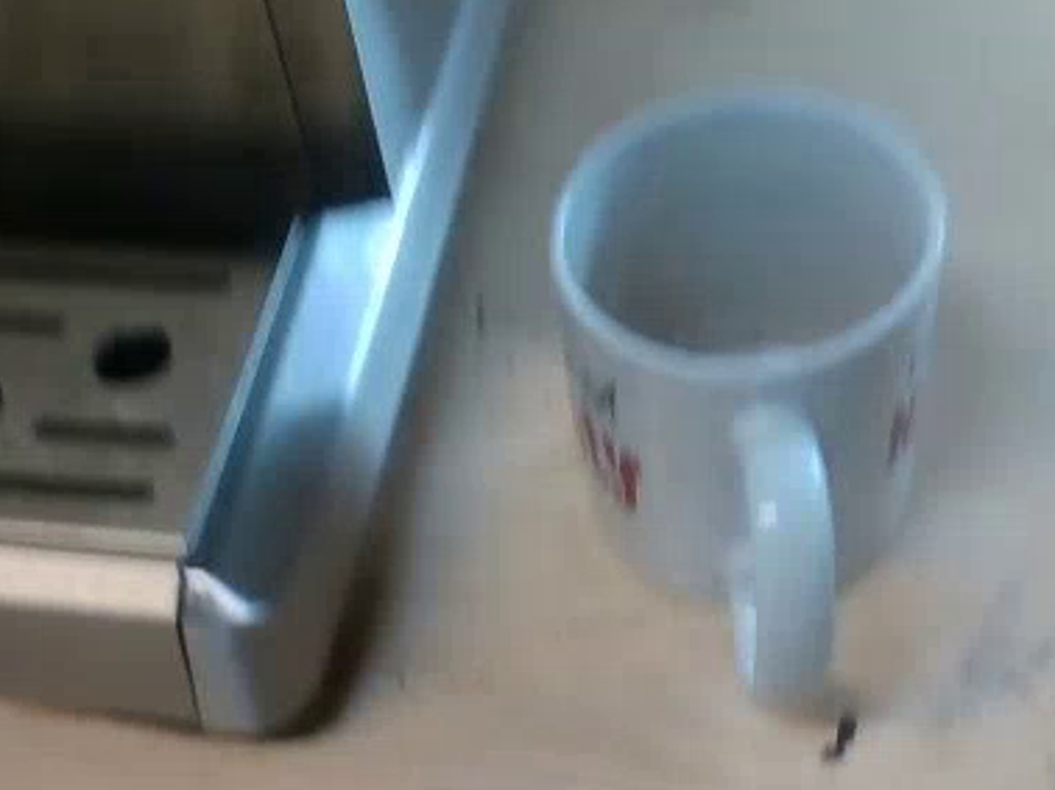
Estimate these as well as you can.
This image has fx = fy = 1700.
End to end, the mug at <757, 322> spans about 4.5 inches.
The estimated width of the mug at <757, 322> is 3.1 inches.
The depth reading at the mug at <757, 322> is 16.7 inches.
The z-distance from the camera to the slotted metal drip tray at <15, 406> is 15.6 inches.
